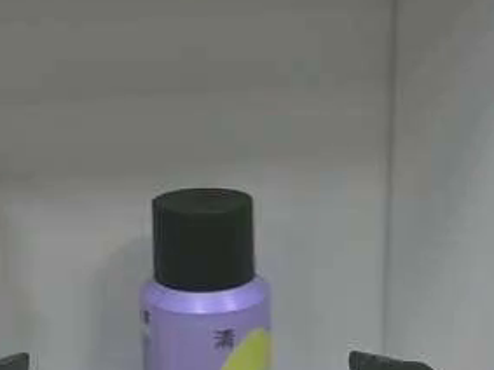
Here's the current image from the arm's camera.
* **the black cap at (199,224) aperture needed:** 31 mm
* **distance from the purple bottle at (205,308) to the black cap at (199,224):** 27 mm
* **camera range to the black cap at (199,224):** 213 mm
